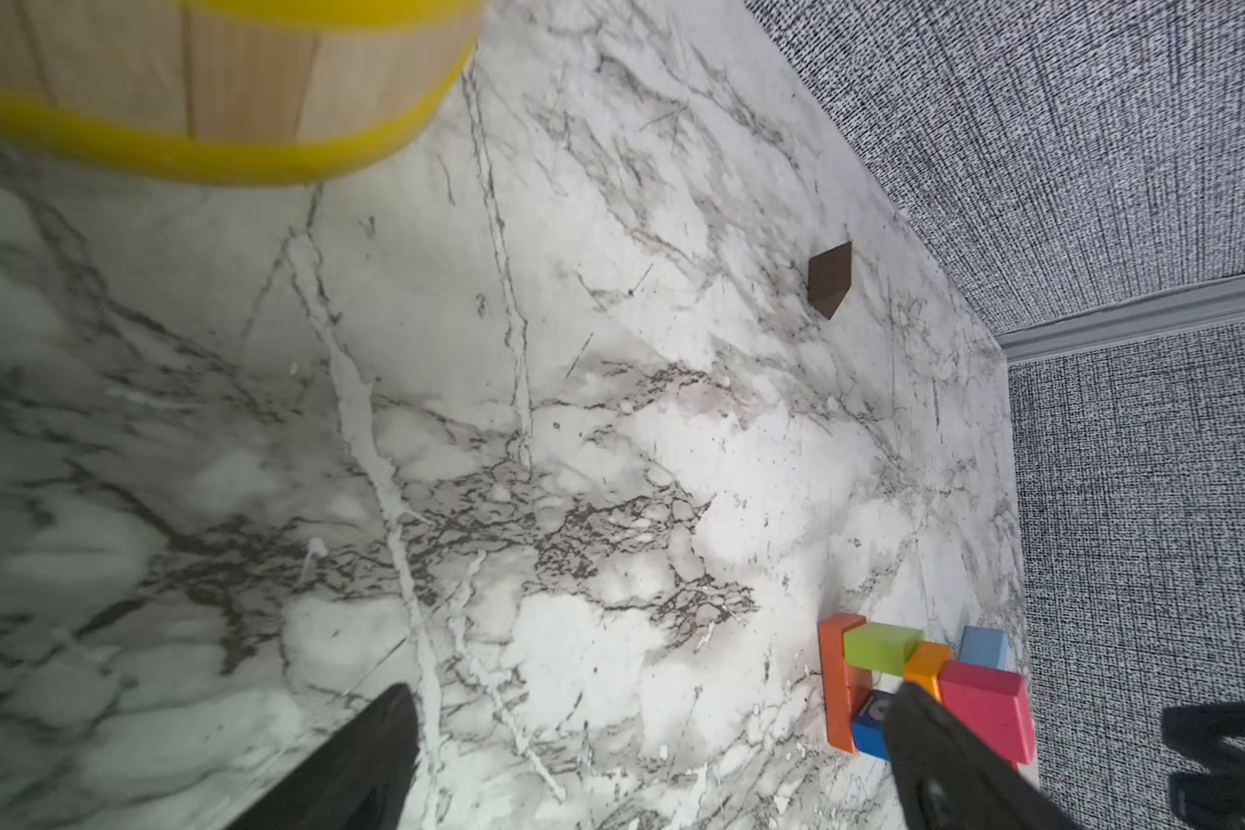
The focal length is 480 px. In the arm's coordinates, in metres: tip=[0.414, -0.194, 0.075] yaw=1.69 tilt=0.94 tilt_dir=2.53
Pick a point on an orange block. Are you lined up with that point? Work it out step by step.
Orange block: pixel (845, 679)
Going straight down, the gripper lands at: (490, 653)
Offset right in the image ≈ 0.190 m
Offset up in the image ≈ -0.038 m
Image right, in the arm's axes = (cos(yaw), sin(yaw)) = (cos(1.69), sin(1.69)) = (-0.119, 0.993)
Image up, in the arm's axes = (-sin(yaw), cos(yaw)) = (-0.993, -0.119)
Move = offset right × image right + offset up × image up = 0.190 × (-0.119, 0.993) + (-0.038) × (-0.993, -0.119) = (0.015, 0.193) m
New position = tip + move = (0.414, -0.194) + (0.015, 0.193) = (0.429, -0.001) m
Length of the move = √(0.015² + 0.193²) = 0.194 m
Lined up (within 0.02 m)? 0.194 ≥ 0.02, so no
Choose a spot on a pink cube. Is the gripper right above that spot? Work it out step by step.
Pink cube: pixel (982, 694)
Going straight down, the gripper lands at: (490, 653)
Offset right in the image ≈ 0.183 m
Offset up in the image ≈ -0.030 m
Image right, in the arm's axes = (cos(yaw), sin(yaw)) = (cos(1.69), sin(1.69)) = (-0.119, 0.993)
Image up, in the arm's axes = (-sin(yaw), cos(yaw)) = (-0.993, -0.119)
Move = offset right × image right + offset up × image up = 0.183 × (-0.119, 0.993) + (-0.030) × (-0.993, -0.119) = (0.008, 0.185) m
New position = tip + move = (0.414, -0.194) + (0.008, 0.185) = (0.422, -0.009) m
Length of the move = √(0.008² + 0.185²) = 0.185 m
Lined up (within 0.02 m)? 0.185 ≥ 0.02, so no
